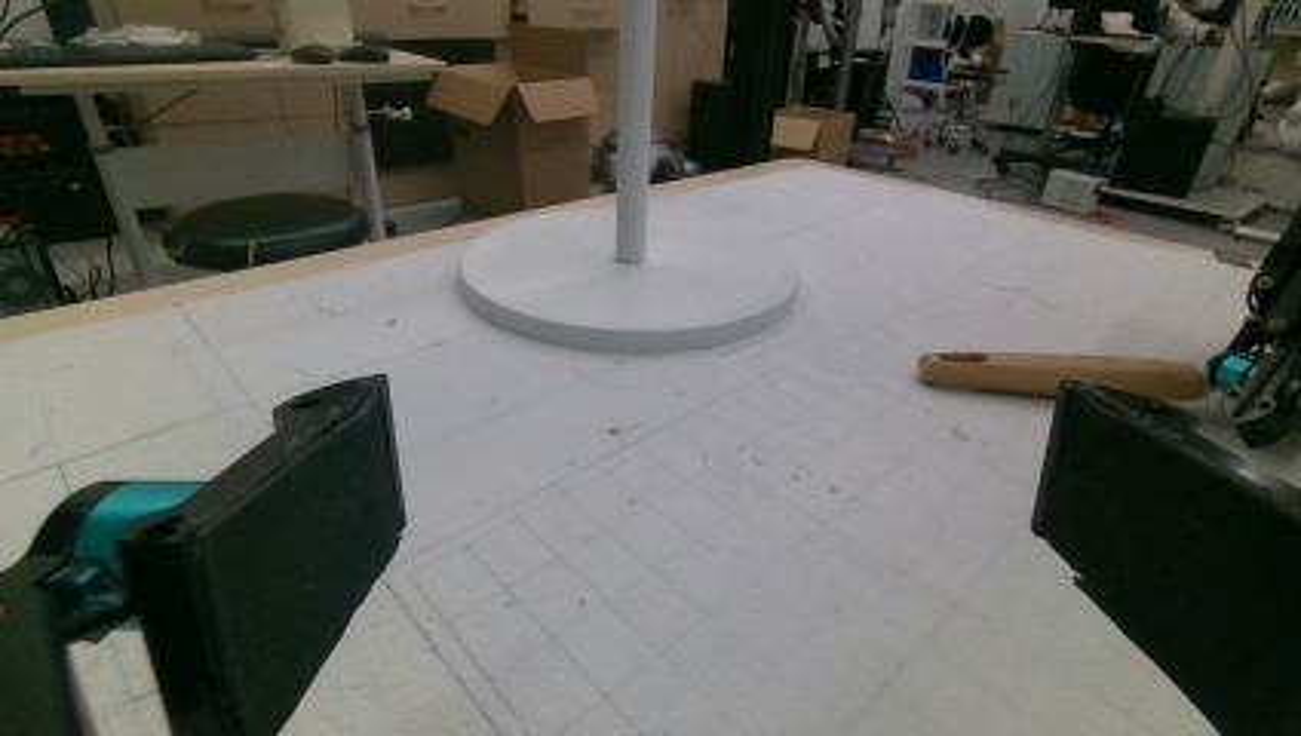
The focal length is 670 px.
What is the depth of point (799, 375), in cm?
32.6
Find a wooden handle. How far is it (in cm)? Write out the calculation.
Position in the image: (1026, 375)
Opposite edges: (921, 371), (1204, 378)
Size in pixels = √((1204 − 921)² + (378 − 371)²) = 283 px
True size ≈ 12.5 cm
Depth = focal length × true size ÷ size in pixels = 670 × 12.5 ÷ 283 = 29.6 cm
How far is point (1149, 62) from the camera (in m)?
3.046
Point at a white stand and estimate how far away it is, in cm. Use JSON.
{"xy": [698, 295], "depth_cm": 37.6}
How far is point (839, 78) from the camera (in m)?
3.233
